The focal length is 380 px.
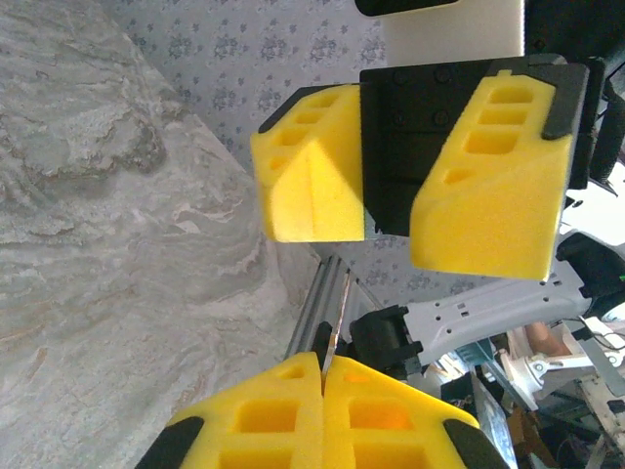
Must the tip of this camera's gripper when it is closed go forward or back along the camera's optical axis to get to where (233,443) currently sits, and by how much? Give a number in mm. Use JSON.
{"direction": "back", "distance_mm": 35}

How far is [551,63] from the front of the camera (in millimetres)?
110

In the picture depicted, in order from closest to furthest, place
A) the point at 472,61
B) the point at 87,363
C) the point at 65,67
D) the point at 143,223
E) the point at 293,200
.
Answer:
1. the point at 293,200
2. the point at 472,61
3. the point at 87,363
4. the point at 143,223
5. the point at 65,67

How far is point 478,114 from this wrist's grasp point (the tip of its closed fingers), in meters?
0.076

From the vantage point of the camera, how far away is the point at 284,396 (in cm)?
7.1

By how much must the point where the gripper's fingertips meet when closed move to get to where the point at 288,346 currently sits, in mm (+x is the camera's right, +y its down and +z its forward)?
(-39, 112, 415)

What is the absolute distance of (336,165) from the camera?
0.124 m

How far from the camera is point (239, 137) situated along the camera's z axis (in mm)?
731

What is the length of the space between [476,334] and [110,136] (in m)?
0.491

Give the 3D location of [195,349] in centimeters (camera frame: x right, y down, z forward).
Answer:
(-12.4, 11.7, 39.1)

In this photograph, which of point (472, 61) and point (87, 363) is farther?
point (87, 363)

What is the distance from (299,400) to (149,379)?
316mm

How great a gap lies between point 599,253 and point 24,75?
0.652 metres

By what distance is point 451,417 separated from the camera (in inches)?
2.51

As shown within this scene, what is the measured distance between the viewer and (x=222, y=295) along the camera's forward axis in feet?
1.523

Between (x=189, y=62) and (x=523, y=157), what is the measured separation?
2.411ft

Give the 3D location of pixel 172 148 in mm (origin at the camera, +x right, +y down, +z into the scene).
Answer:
(-209, -126, 550)

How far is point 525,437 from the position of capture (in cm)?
259.4

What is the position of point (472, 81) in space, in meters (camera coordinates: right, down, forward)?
(0.053, -0.052, 0.130)

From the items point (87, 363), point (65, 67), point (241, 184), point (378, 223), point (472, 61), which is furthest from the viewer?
point (241, 184)

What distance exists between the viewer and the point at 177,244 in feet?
1.485

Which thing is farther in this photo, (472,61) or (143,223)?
(143,223)

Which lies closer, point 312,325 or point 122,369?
point 122,369

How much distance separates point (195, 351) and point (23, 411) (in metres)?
0.153

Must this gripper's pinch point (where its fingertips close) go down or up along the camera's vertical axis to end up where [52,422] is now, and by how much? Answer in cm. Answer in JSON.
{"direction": "down", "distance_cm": 9.5}

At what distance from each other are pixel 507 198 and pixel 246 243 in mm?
508

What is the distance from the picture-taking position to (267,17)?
0.636 metres
